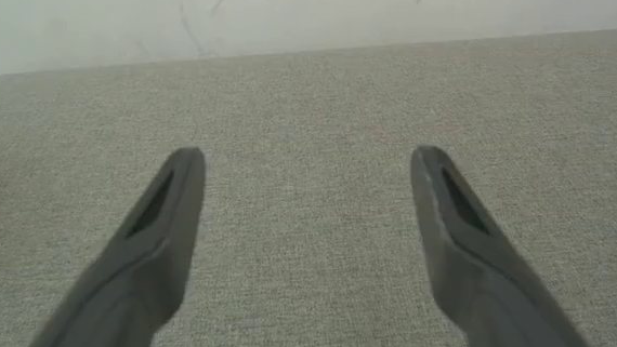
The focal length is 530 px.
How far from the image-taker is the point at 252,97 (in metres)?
0.400

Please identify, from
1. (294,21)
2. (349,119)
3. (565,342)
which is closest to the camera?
(565,342)

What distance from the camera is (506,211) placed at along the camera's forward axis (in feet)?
0.940

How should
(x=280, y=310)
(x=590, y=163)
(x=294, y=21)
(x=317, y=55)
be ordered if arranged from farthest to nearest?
(x=294, y=21) > (x=317, y=55) > (x=590, y=163) > (x=280, y=310)

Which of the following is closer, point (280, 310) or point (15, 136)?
point (280, 310)

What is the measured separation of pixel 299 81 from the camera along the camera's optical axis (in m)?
0.415

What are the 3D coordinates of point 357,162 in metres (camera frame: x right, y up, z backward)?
(0.030, 0.007, -0.325)

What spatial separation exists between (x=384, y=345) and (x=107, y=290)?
0.609 ft

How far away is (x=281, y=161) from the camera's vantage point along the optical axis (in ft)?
1.087

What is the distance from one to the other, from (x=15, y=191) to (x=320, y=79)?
22.2 cm

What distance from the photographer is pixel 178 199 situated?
0.088 meters

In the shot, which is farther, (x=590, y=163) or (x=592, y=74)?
(x=592, y=74)

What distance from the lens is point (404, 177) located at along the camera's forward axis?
1.020 feet

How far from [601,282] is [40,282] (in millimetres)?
271

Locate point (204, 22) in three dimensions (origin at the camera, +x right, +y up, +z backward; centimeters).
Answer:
(-12.0, 17.2, -59.6)

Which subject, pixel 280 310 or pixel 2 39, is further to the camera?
pixel 2 39

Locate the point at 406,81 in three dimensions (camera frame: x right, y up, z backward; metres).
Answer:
(0.075, 0.070, -0.402)

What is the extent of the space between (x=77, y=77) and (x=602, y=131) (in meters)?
0.414

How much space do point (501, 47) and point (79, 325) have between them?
441 mm

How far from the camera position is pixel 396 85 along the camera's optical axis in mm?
397

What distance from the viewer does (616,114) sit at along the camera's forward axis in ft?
1.146

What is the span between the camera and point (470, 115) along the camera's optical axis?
1.174 feet

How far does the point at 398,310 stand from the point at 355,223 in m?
0.054
